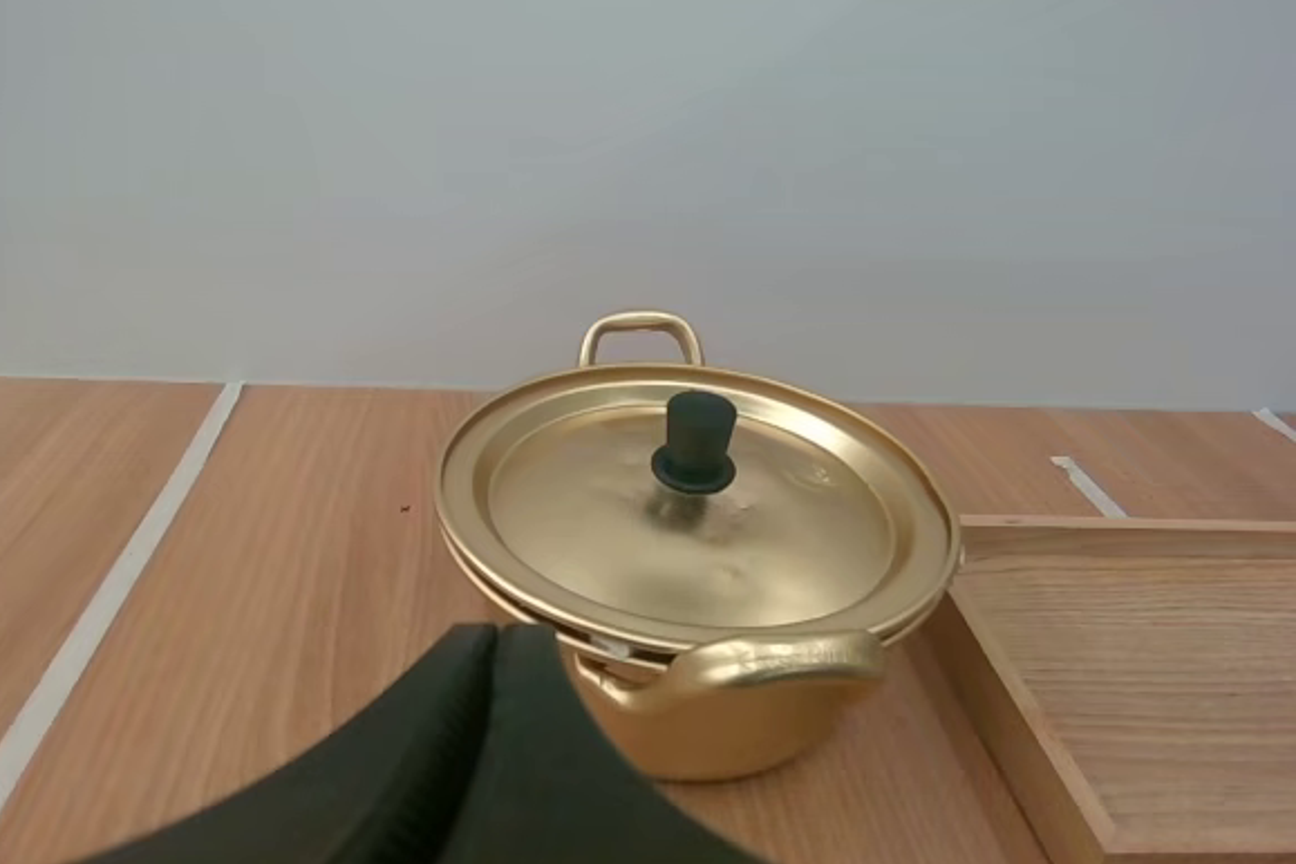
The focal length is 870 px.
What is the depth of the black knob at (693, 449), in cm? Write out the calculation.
True size ~ 3.3 cm
Edges: (693, 390), (693, 493)
Size in pixels = 493 - 390 = 103 px
Distance = focal length * true size / size in pixels = 870 * 3.3 / 103 = 27.9 cm
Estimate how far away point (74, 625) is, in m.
0.314
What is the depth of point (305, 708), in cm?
28.8
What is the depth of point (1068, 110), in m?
0.427
